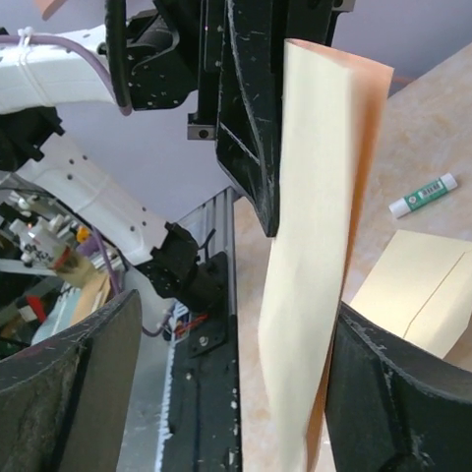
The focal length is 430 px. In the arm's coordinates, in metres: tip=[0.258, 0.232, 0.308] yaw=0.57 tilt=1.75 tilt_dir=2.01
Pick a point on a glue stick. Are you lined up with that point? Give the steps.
Glue stick: pixel (435, 189)
Where the gripper would land if it went straight down: below the picture
Error right in the picture ≈ 0.107 m
Error up in the picture ≈ 0.338 m
Picture right, in the arm's axes = (cos(yaw), sin(yaw)) = (cos(0.57), sin(0.57)) = (0.842, 0.540)
Picture up, in the arm's axes = (-sin(yaw), cos(yaw)) = (-0.540, 0.842)
Move = error right × picture right + error up × picture up = 0.107 × (0.842, 0.540) + 0.338 × (-0.540, 0.842) = (-0.092, 0.342) m
Goal = tip + move = (0.258, 0.232) + (-0.092, 0.342) = (0.166, 0.574) m
Length of the move = √((-0.092)² + 0.342²) = 0.354 m
Lined up (within 0.02 m)? 0.354 ≥ 0.02, so no
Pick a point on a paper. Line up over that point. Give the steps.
Paper: pixel (415, 297)
Where the gripper would land if it went straight down: below the picture
Error right in the picture ≈ 0.031 m
Error up in the picture ≈ 0.215 m
Picture right, in the arm's axes = (cos(yaw), sin(yaw)) = (cos(0.57), sin(0.57)) = (0.842, 0.540)
Picture up, in the arm's axes = (-sin(yaw), cos(yaw)) = (-0.540, 0.842)
Move = error right × picture right + error up × picture up = 0.031 × (0.842, 0.540) + 0.215 × (-0.540, 0.842) = (-0.090, 0.198) m
Goal = tip + move = (0.258, 0.232) + (-0.090, 0.198) = (0.168, 0.430) m
Length of the move = √((-0.090)² + 0.198²) = 0.217 m
Lined up before moving (within 0.02 m)? 0.217 ≥ 0.02, so no
